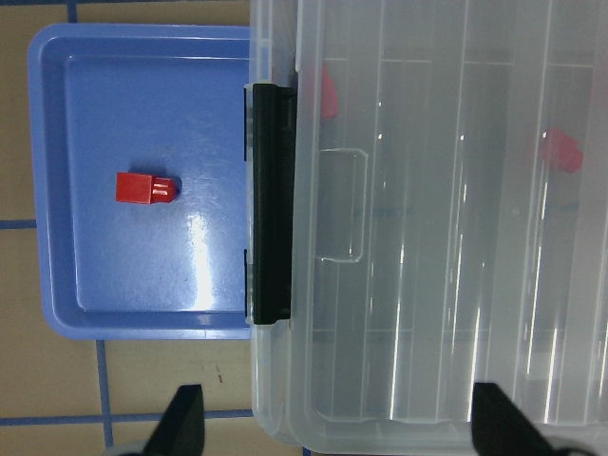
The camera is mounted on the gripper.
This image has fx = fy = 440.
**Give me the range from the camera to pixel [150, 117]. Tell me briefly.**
In camera coordinates, pixel [150, 117] has a depth of 47.8 cm.

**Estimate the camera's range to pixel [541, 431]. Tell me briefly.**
The camera is separated from pixel [541, 431] by 32.3 cm.

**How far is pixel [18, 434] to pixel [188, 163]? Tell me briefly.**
The distance from pixel [18, 434] to pixel [188, 163] is 38.4 cm.

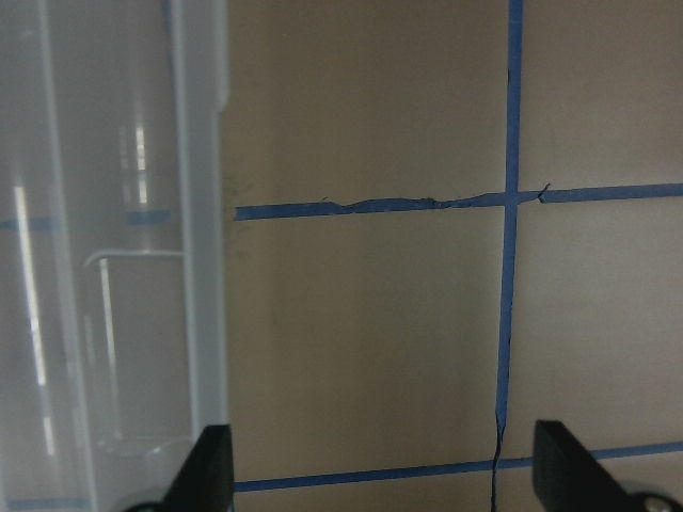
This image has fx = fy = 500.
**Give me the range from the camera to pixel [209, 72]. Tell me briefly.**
In camera coordinates, pixel [209, 72] has a depth of 34.3 cm.

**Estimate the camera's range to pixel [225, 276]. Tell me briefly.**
The camera is separated from pixel [225, 276] by 38.2 cm.

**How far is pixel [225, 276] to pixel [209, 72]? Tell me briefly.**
The distance from pixel [225, 276] to pixel [209, 72] is 14.8 cm.

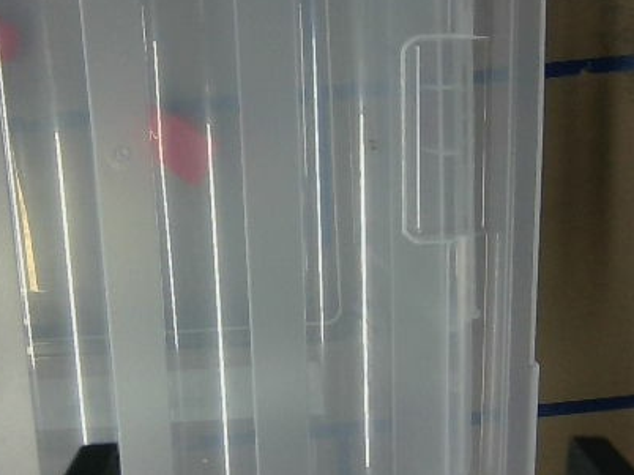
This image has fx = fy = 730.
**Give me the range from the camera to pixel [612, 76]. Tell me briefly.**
In camera coordinates, pixel [612, 76] has a depth of 48.7 cm.

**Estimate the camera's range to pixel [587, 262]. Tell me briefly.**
The camera is separated from pixel [587, 262] by 51.9 cm.

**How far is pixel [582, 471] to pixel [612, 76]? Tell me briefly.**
The distance from pixel [582, 471] to pixel [612, 76] is 40.3 cm.

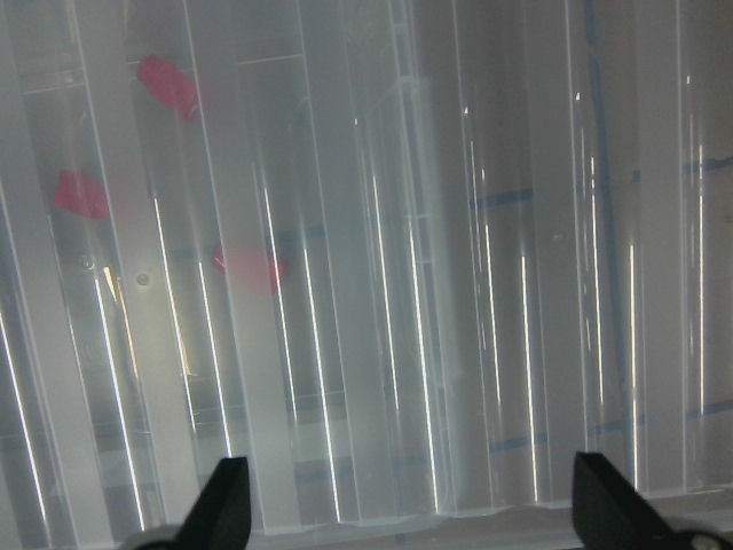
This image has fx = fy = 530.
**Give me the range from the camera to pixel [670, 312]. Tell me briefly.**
In camera coordinates, pixel [670, 312] has a depth of 51.7 cm.

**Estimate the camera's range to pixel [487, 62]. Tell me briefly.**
The camera is separated from pixel [487, 62] by 47.6 cm.

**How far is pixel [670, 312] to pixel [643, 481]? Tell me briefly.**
The distance from pixel [670, 312] to pixel [643, 481] is 17.9 cm.

